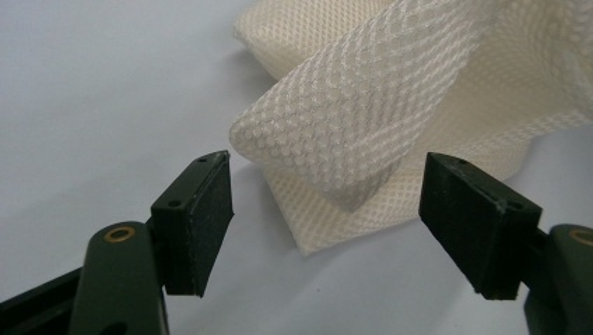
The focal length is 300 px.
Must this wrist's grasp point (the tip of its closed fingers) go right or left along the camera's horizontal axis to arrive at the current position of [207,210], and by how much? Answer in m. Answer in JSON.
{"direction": "left", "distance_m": 0.033}

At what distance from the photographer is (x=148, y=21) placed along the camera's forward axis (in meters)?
0.201

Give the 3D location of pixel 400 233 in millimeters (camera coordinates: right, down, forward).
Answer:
(64, 41, 186)

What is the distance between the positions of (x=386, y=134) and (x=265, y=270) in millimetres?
98

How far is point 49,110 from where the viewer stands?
6.17 inches

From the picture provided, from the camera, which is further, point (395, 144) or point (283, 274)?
point (283, 274)

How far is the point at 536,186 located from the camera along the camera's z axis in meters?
0.247

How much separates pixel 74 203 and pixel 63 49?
3.77 inches

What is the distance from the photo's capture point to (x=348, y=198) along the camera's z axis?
3.88 inches

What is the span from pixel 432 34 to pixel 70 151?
169 millimetres

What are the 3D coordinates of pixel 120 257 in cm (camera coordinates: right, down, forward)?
(-3.6, 1.8, 6.1)

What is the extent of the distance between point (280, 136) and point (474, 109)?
120 millimetres

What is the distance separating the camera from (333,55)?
0.086m

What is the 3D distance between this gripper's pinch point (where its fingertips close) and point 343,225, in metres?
0.056

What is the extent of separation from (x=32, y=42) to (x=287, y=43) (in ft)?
0.472

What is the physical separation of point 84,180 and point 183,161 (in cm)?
4.7

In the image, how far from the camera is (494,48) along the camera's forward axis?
0.131 metres

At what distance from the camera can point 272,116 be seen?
86 millimetres

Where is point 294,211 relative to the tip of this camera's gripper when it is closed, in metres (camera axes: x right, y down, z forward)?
(-0.011, 0.021, 0.045)

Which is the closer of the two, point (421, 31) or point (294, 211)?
point (421, 31)

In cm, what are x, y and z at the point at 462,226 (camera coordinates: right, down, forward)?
(4.5, 1.6, 8.3)

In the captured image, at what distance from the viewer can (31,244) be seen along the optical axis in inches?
5.15

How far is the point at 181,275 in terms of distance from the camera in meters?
0.072

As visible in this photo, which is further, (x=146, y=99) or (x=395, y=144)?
(x=146, y=99)

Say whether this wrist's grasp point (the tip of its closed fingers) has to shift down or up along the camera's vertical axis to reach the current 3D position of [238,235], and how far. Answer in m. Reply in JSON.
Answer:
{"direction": "down", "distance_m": 0.033}
